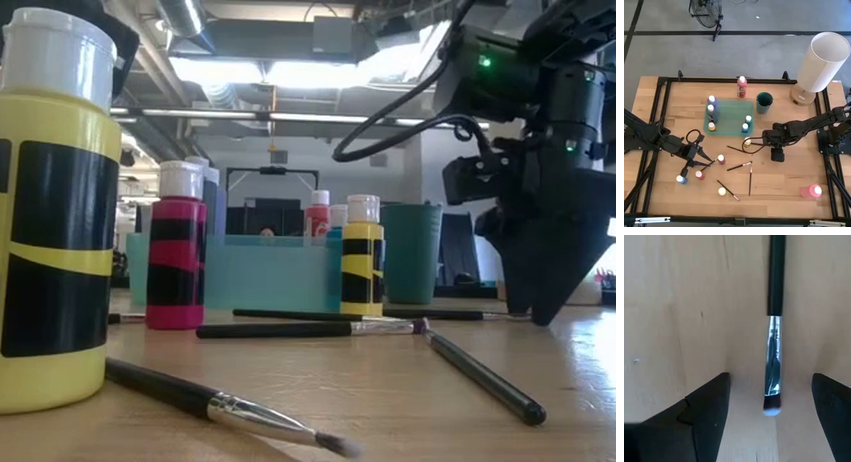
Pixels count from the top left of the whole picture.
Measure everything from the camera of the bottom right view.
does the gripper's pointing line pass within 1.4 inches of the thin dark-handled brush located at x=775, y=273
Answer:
No
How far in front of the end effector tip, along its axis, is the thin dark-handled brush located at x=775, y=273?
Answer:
10 millimetres
